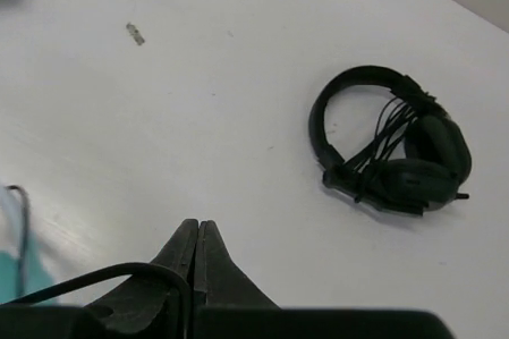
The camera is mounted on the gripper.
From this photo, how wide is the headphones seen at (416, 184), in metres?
0.154 metres.
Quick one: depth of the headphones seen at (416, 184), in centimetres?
46.1 centimetres.
